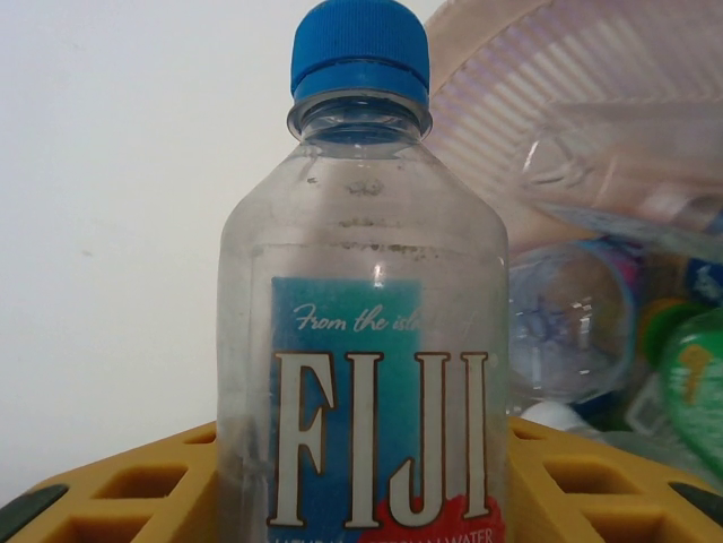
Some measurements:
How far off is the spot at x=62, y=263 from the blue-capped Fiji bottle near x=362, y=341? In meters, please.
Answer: Around 0.331 meters
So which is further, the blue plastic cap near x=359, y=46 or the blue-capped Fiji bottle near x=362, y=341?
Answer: The blue plastic cap
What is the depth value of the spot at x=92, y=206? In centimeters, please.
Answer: Around 30.9 centimeters
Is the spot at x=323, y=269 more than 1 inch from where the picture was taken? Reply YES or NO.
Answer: YES
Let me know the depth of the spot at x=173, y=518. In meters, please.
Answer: Around 0.057 meters
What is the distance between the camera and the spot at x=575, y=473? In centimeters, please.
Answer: Around 7.1 centimeters
